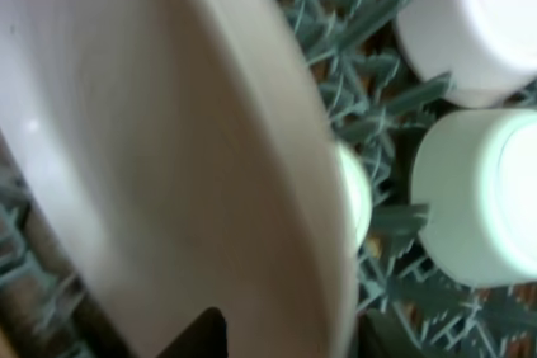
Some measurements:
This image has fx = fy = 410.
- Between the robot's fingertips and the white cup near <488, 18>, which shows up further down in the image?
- The robot's fingertips.
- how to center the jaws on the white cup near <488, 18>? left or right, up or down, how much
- 10.1 centimetres to the right, 5.9 centimetres up.
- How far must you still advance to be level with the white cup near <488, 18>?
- Roughly 15.6 centimetres.
